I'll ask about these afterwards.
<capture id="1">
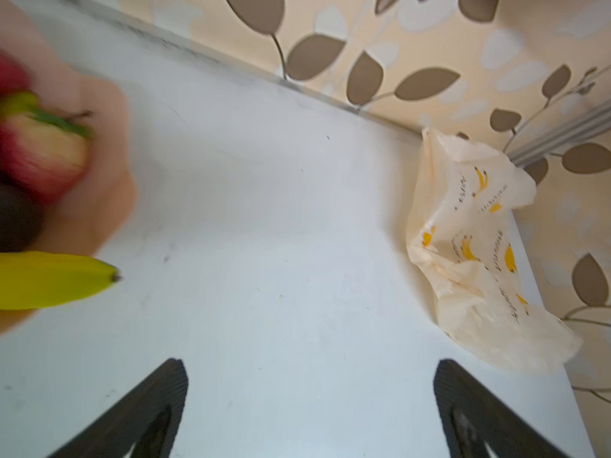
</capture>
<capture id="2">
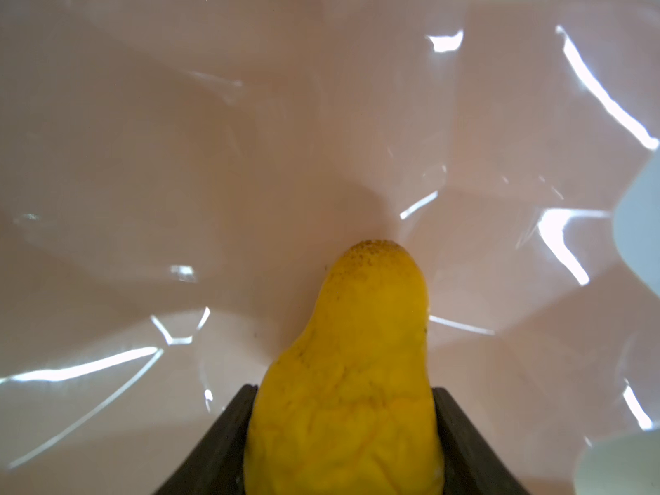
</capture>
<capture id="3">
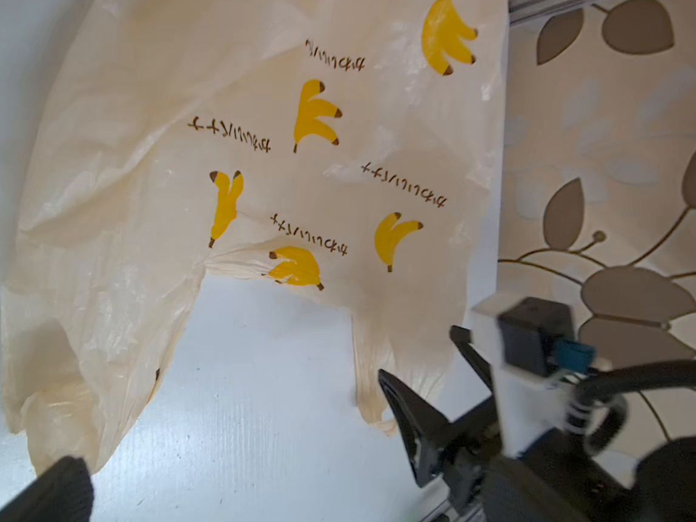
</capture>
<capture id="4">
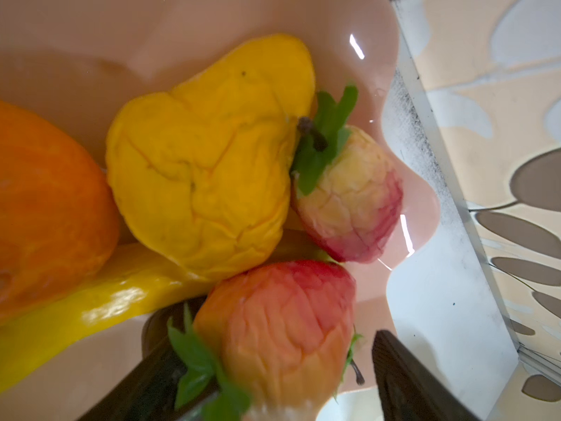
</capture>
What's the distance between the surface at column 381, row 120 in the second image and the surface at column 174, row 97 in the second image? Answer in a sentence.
The segment joining the surface at column 381, row 120 in the second image and the surface at column 174, row 97 in the second image has a length of 59 mm.
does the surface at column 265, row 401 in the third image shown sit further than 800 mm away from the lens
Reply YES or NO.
NO.
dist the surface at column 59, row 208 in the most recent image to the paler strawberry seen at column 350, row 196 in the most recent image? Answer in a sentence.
In the real scene, the surface at column 59, row 208 in the most recent image and the paler strawberry seen at column 350, row 196 in the most recent image are separated by 88 mm, point to point.
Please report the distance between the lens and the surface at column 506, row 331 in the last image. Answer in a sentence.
Relative to the camera, the surface at column 506, row 331 in the last image sits at a depth of 506 mm.
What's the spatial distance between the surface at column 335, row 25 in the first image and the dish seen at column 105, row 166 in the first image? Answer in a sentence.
The dish seen at column 105, row 166 in the first image lies at a distance from the surface at column 335, row 25 in the first image of about 345 mm.
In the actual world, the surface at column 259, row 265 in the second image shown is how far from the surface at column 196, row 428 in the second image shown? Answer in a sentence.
The direct distance between the surface at column 259, row 265 in the second image shown and the surface at column 196, row 428 in the second image shown works out to 71 mm.
